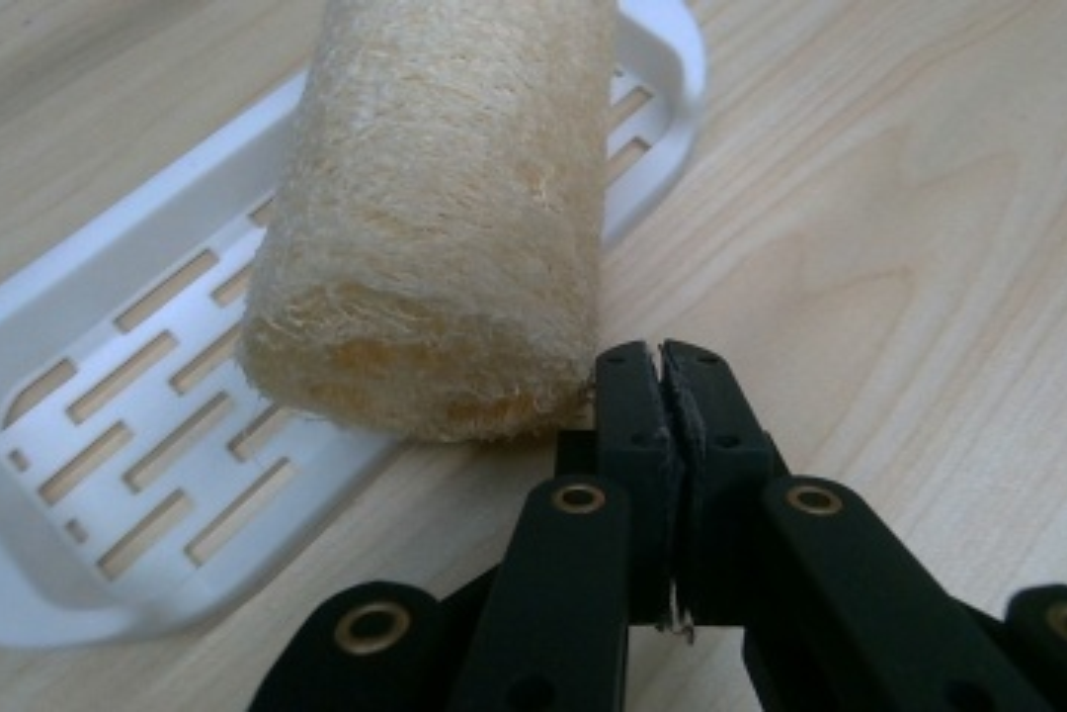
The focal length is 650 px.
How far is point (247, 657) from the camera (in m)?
0.10
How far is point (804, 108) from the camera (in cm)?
14.6
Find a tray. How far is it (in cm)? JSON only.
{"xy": [155, 482], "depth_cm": 11.2}
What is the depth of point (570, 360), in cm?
8.2
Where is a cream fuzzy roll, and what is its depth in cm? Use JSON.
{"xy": [416, 330], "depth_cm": 8.0}
